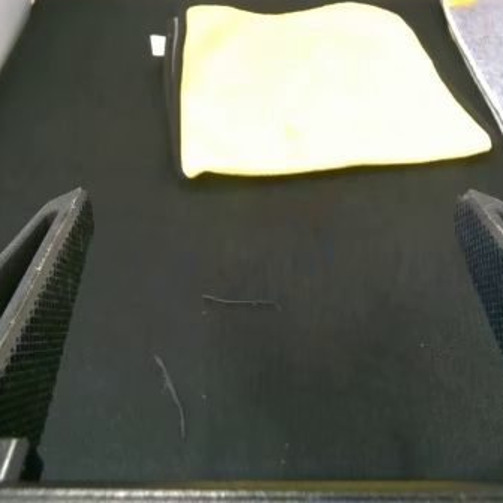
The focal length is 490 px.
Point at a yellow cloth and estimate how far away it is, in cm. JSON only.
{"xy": [316, 93], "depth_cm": 50.3}
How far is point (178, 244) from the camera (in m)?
0.377
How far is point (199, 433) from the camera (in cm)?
28.8
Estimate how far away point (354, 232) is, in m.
0.392
